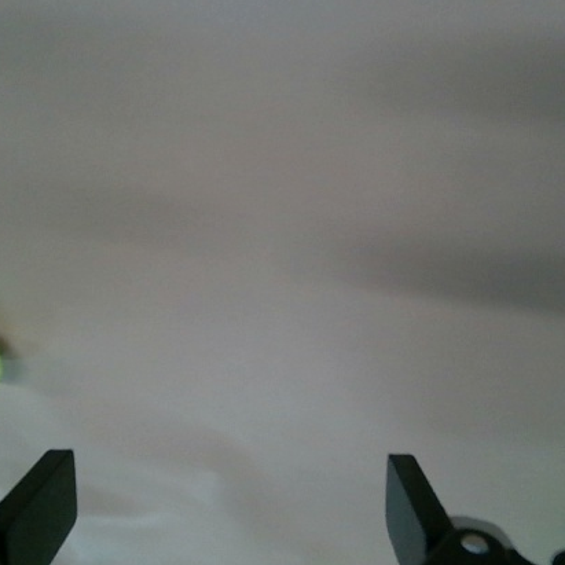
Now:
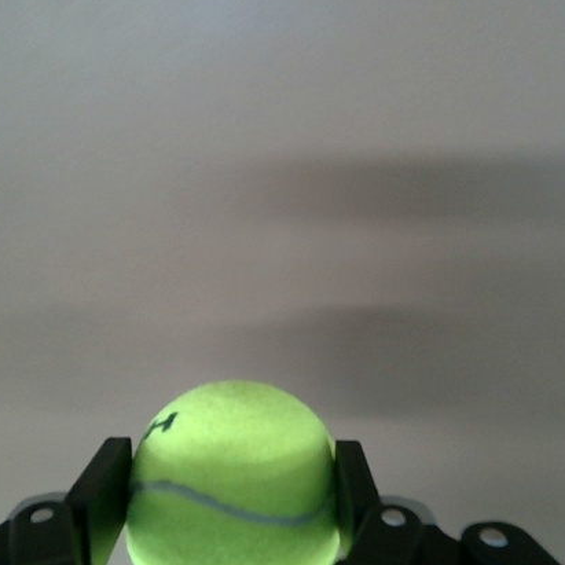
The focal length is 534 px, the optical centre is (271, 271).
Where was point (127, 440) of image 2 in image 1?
on the gripper
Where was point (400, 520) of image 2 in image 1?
on the gripper
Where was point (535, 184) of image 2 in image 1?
out of view
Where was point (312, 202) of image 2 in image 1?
[240, 8]
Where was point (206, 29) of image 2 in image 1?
out of view
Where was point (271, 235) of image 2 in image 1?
[205, 42]
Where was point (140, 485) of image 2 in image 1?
moved
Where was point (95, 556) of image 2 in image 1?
on the gripper
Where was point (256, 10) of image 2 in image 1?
out of view
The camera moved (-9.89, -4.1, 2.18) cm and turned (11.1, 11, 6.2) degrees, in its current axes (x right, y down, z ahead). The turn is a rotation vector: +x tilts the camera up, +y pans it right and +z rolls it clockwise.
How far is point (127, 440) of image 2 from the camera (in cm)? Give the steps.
Same point in image 1: it moves with the camera, so can't triangulate
Estimated depth ~ 15.3 cm
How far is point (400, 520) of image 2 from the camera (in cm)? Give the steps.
Same point in image 1: it moves with the camera, so can't triangulate
Estimated depth ~ 11.2 cm
